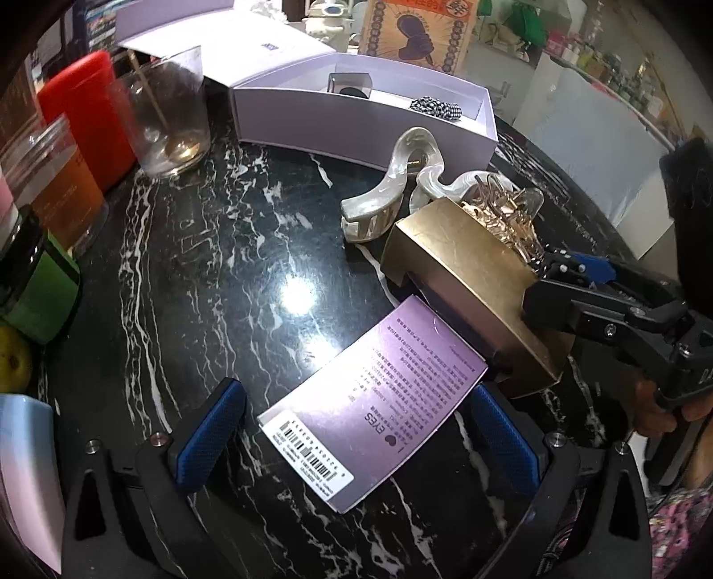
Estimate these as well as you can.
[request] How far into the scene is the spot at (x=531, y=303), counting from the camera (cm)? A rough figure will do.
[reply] 9
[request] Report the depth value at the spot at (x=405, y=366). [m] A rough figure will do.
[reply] 0.11
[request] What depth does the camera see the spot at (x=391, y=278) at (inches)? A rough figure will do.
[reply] 6
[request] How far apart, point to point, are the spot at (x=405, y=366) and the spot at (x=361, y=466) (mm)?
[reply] 44
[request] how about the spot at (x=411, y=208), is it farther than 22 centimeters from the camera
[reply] No
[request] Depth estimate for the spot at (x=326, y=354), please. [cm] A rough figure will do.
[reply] 13
